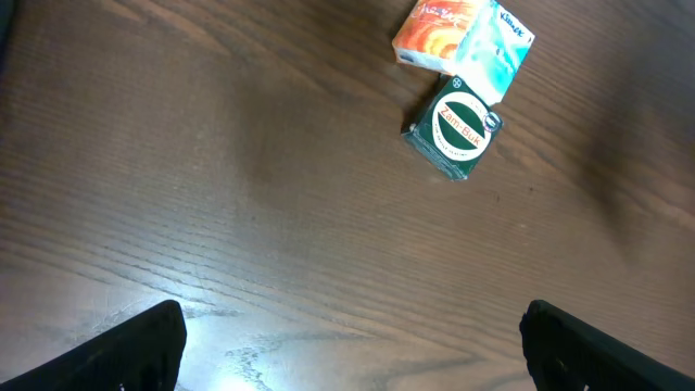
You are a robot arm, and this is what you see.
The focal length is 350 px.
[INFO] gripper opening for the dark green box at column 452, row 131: 6.1 cm
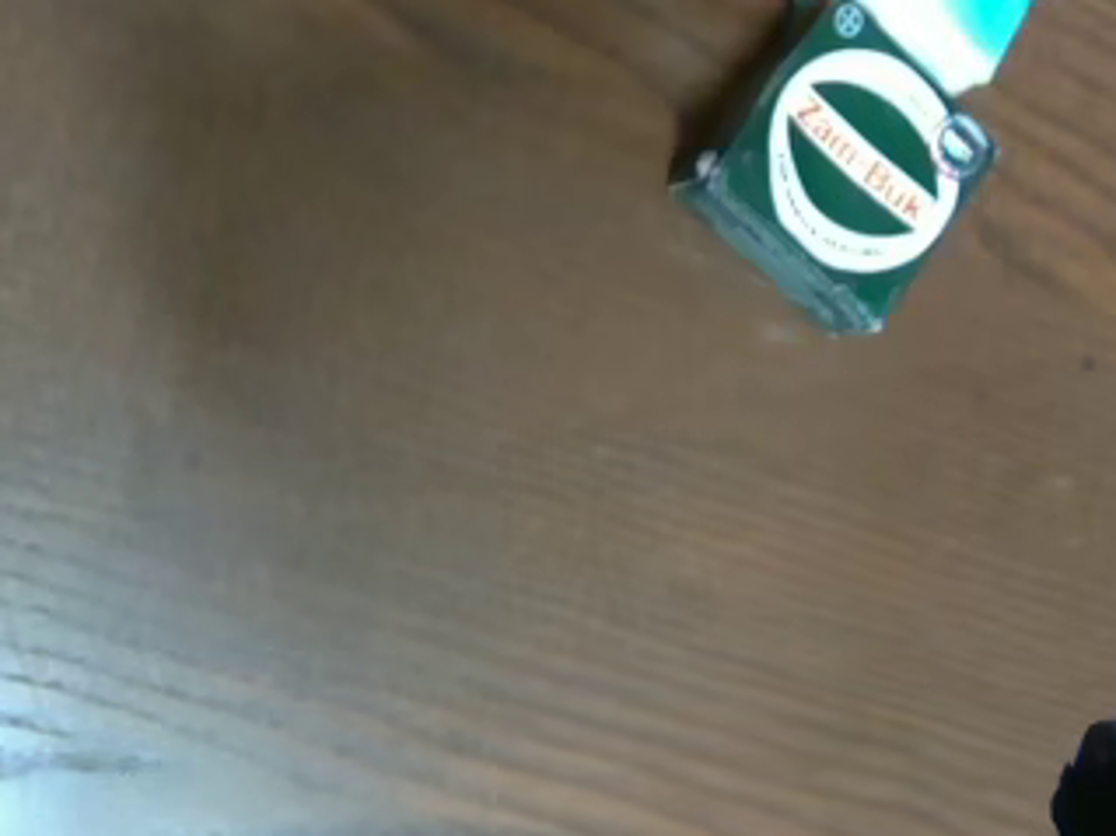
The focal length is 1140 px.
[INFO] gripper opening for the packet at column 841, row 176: 6.0 cm
